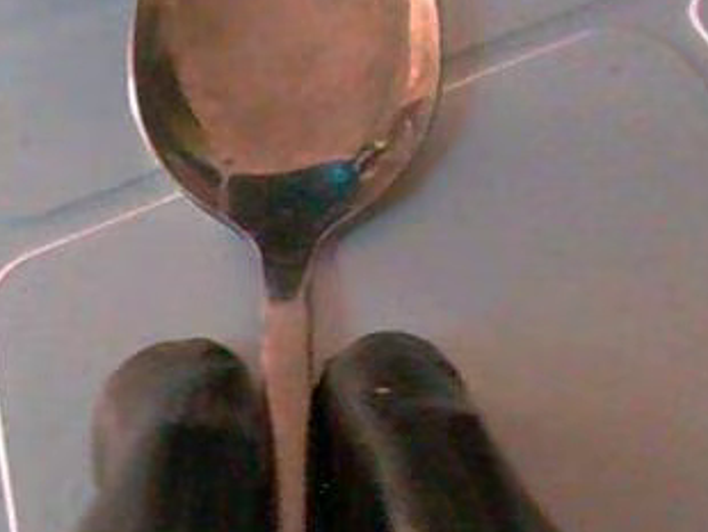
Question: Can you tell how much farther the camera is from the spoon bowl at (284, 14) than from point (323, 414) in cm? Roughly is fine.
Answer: From the viewpoint, the spoon bowl at (284, 14) is farther than point (323, 414) by approximately 3 cm.

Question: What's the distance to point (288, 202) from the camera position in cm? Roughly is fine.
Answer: From where the picture was taken, point (288, 202) is about 12 cm away.

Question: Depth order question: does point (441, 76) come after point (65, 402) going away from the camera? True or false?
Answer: true

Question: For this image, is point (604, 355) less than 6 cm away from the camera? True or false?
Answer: false

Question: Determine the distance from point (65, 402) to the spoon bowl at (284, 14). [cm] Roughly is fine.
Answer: As the crow flies, point (65, 402) to the spoon bowl at (284, 14) is 6 cm.

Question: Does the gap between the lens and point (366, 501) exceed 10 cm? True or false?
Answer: false

